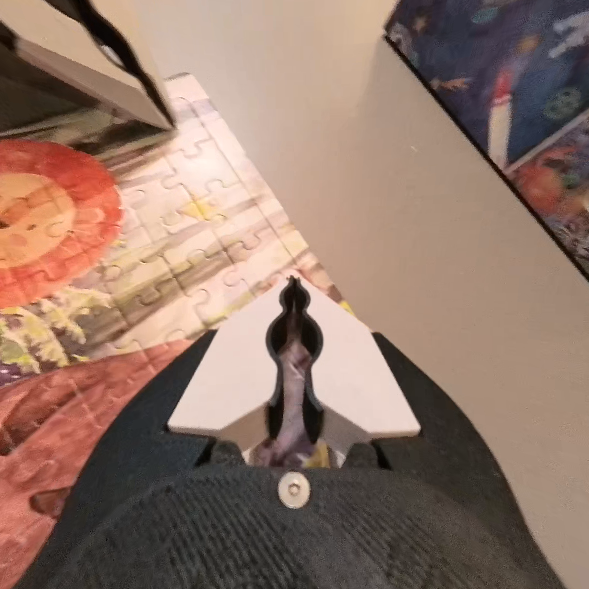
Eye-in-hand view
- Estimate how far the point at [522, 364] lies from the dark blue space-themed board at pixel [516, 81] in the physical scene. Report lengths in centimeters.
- 18.7cm
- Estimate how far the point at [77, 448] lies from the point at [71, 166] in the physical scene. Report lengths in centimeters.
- 14.6cm
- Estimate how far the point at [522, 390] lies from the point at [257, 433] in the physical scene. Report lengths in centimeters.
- 18.6cm
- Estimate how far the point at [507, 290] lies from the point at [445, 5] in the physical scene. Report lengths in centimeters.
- 19.9cm
